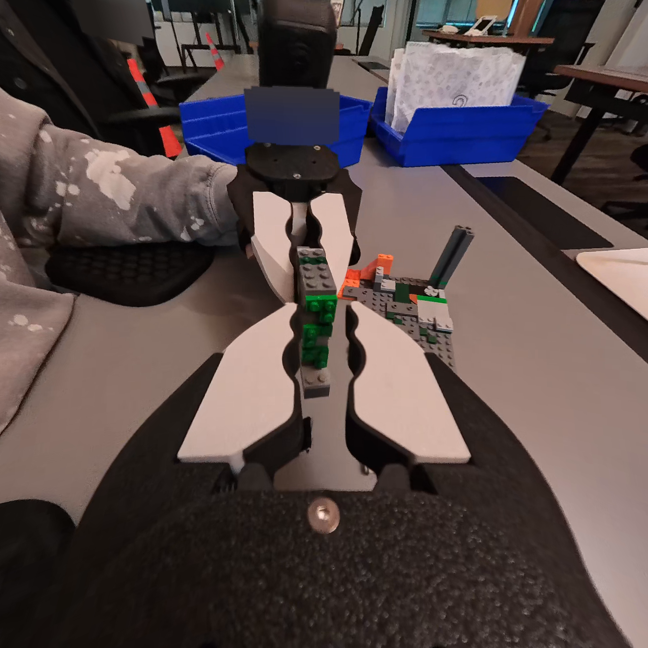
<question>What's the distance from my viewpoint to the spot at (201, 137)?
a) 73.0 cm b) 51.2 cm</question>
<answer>b</answer>
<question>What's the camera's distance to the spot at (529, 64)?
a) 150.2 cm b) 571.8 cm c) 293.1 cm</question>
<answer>c</answer>
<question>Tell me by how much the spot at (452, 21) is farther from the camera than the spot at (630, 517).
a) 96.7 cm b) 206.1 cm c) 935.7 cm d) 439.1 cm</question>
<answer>d</answer>
